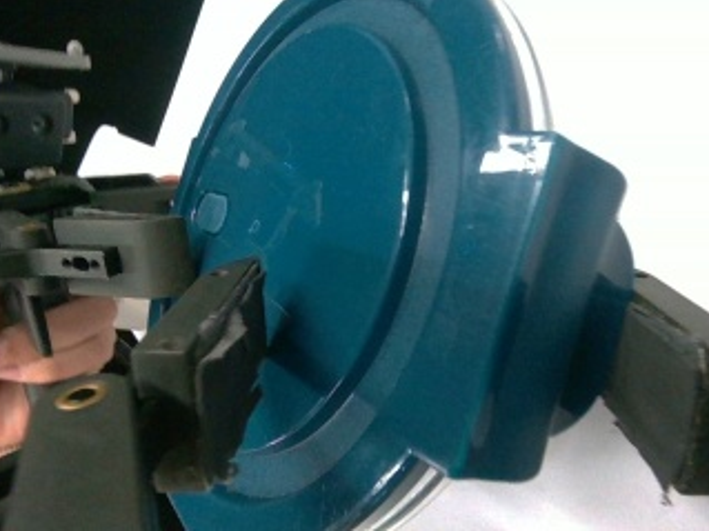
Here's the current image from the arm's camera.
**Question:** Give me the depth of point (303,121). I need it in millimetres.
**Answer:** Roughly 117 mm

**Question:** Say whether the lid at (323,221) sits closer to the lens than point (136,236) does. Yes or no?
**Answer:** Yes

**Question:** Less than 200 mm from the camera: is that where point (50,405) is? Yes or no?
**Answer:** Yes

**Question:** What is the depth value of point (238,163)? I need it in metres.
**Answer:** Roughly 0.133 m

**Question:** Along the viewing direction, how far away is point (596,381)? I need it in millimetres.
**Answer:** Roughly 75 mm

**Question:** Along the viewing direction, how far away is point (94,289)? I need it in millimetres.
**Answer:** Roughly 148 mm

